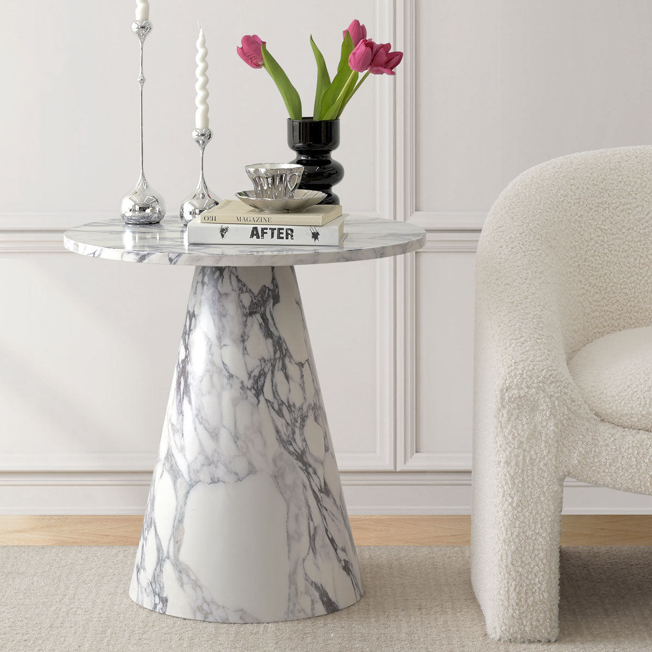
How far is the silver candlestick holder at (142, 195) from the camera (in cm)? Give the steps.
Endpoints: (143, 21), (143, 226)
Actual size ≈ 30.5 cm
Size in pixels = 226 − 21 = 205 px
Focal length ≈ 1870 px
Distance = focal length × actual size / size in pixels = 1870 × 30.5 / 205 = 278.2 cm
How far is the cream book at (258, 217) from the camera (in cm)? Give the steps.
Endpoints: (205, 211), (341, 215)
Actual size ≈ 19.0 cm
Size in pixels = √((341 − 205)² + (215 − 211)²) = 136 px
Distance = focal length × actual size / size in pixels = 1870 × 19.0 / 136 = 261.2 cm
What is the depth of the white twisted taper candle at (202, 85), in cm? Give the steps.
Endpoints: (202, 28), (201, 130)
Actual size ≈ 15.1 cm
Size in pixels = √((202 − 201)² + (130 − 28)²) = 102 px
Distance = focal length × actual size / size in pixels = 1870 × 15.1 / 102 = 276.8 cm
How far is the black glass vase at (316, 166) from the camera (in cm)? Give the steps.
Endpoints: (315, 121), (322, 204)
Actual size ≈ 12.5 cm
Size in pixels = √((322 − 315)² + (204 − 121)²) = 83 px
Distance = focal length × actual size / size in pixels = 1870 × 12.5 / 83 = 281.6 cm
